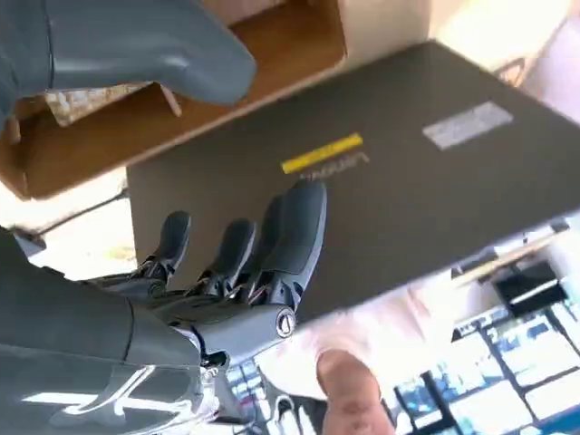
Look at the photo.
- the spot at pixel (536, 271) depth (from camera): 307 centimeters.
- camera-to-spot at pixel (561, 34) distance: 53 centimeters.
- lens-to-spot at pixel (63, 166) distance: 21 centimeters.
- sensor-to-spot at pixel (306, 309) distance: 25 centimeters.
